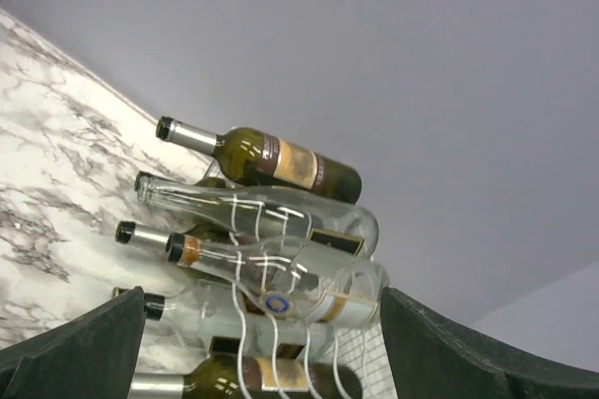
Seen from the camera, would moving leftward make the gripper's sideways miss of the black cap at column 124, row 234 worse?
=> no
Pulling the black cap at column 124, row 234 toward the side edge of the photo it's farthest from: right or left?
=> right
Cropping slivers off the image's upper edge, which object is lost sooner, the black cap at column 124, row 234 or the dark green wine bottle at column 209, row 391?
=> the black cap
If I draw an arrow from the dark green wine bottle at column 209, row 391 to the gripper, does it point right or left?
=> right
